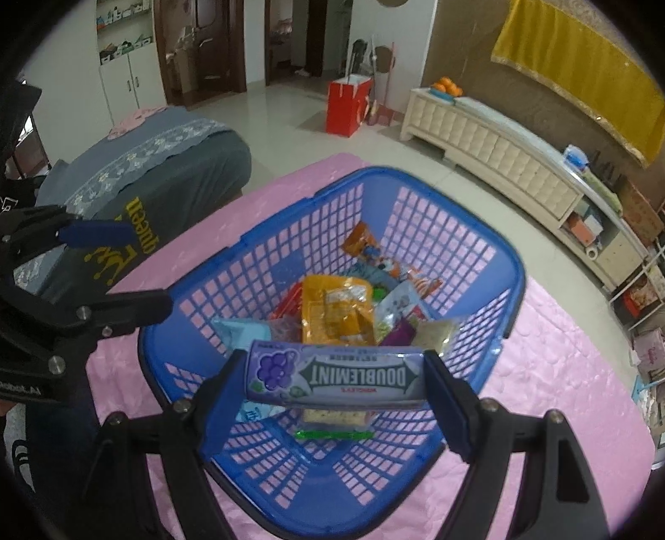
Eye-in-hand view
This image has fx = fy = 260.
### Is the camera closer to the blue plastic basket at 513,293 than to the purple Doublemint gum pack at 334,377?
No

### What distance is the surface at 190,257 from the camera at?
312 millimetres

### Estimate the true distance between the blue plastic basket at 513,293 and the orange packet at 334,309.
147 millimetres

### Estimate the distance that separates the surface at 330,395 and the surface at 190,257.
296 millimetres

### which one closer to camera, the orange packet at 334,309 or the surface at 167,194?
The orange packet at 334,309

### Depth reading at the surface at 403,100?
1605 millimetres

